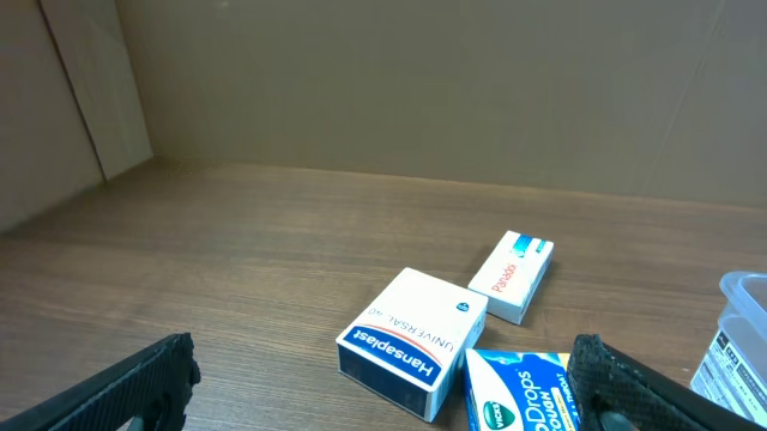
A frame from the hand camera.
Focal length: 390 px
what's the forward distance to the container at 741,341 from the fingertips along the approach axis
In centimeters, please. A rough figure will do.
Close to 10 cm.
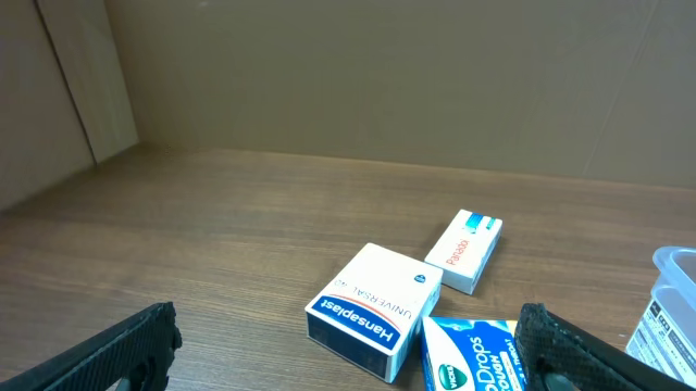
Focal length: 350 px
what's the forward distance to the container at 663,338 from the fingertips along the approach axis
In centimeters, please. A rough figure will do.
Close to 9 cm.
